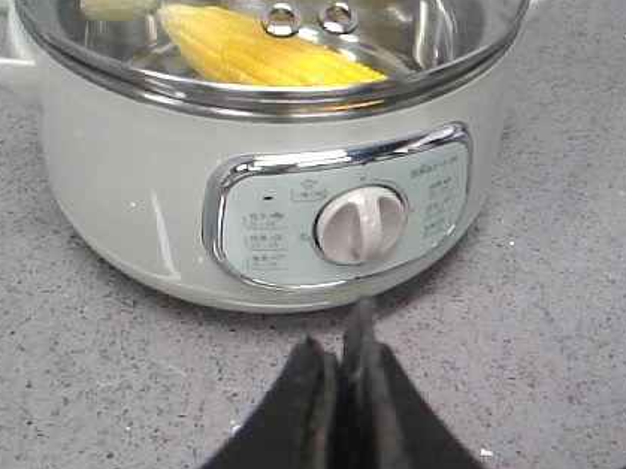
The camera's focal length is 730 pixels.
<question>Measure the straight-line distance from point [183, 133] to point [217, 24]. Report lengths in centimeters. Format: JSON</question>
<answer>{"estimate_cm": 14.3}</answer>
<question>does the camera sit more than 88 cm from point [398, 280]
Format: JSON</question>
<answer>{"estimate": false}</answer>
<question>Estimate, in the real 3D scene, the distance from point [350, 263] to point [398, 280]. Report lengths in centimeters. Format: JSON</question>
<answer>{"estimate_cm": 5.2}</answer>
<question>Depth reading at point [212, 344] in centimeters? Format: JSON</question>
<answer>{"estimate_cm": 36.1}</answer>
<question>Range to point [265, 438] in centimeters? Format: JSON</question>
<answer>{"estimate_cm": 8.8}</answer>
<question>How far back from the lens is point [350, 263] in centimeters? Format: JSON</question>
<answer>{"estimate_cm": 31.0}</answer>
